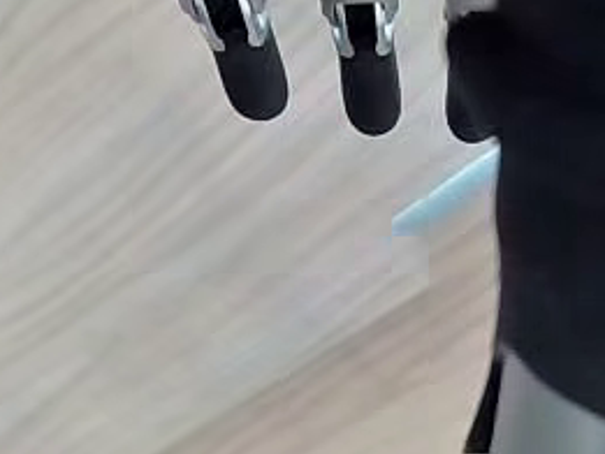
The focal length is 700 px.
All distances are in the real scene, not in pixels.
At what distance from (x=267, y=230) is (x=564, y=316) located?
1.002 ft

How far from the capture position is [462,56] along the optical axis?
8.0 cm

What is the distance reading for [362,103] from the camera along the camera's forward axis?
6.77 inches

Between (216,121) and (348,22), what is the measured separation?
20.7 cm

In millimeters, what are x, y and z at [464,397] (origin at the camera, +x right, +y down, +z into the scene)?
(113, 119, 474)

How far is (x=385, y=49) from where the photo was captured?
16.0 cm

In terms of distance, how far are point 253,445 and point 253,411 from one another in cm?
3.7

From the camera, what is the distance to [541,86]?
7.1cm

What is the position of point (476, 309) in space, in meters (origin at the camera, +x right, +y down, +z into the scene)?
(0.110, 0.052, 0.431)

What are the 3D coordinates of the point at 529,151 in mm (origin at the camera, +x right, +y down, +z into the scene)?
(25, -8, 75)

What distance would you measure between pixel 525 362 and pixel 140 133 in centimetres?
29.8

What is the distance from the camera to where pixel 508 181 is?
3.16 inches

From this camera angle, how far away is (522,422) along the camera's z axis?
9.9 cm

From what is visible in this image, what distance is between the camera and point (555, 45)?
68mm

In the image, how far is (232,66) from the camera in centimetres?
18.1

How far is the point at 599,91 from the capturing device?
0.218 ft
